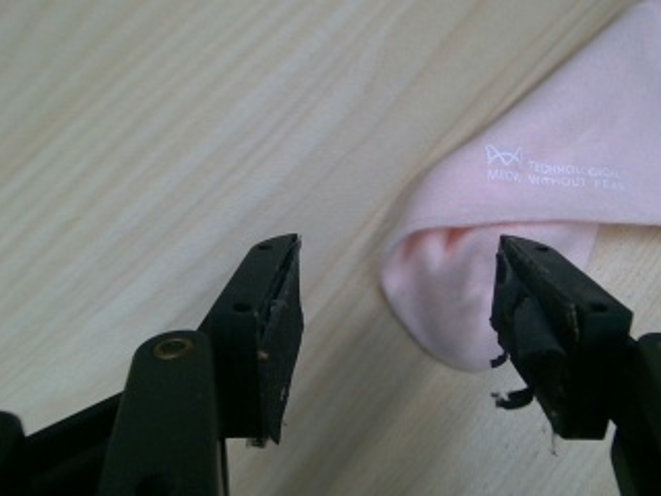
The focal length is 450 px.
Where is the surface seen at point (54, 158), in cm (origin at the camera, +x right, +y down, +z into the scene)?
(-8.5, -2.8, 14.5)

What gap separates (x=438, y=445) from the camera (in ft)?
0.391

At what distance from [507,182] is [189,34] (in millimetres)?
116

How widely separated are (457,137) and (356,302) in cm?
6.3

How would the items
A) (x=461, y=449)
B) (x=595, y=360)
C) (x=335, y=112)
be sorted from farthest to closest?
(x=335, y=112)
(x=461, y=449)
(x=595, y=360)

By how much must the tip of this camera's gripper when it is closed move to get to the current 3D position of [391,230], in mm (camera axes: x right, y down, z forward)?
(1, -13, 23)

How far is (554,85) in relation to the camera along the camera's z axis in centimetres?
13.8

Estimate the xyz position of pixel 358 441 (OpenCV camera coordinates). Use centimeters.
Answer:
(0.8, 5.2, 12.0)

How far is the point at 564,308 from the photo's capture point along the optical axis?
7.0cm

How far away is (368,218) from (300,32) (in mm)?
71

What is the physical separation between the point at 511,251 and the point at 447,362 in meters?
0.046

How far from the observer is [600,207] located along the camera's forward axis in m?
0.128

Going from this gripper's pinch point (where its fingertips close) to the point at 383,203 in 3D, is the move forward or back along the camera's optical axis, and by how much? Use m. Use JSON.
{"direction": "forward", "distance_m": 0.025}

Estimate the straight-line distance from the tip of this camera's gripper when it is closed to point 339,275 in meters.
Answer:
0.025

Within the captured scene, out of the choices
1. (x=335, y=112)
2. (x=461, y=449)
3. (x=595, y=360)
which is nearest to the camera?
(x=595, y=360)

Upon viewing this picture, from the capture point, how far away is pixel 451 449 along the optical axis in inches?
4.67

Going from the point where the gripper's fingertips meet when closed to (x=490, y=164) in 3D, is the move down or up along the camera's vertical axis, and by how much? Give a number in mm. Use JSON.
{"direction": "up", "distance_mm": 32}

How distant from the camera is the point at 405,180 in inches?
5.47

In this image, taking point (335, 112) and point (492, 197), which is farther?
point (335, 112)

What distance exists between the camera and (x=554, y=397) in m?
0.071

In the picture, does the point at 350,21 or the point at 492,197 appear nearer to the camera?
the point at 492,197

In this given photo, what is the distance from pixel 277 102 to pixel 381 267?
0.064 metres

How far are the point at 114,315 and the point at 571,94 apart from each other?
6.02 inches

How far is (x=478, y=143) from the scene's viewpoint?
13.4cm

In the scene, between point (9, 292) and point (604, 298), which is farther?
point (9, 292)

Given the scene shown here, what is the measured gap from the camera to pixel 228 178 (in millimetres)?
141

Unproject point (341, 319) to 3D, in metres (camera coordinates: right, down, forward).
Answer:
(0.003, 0.020, 0.129)
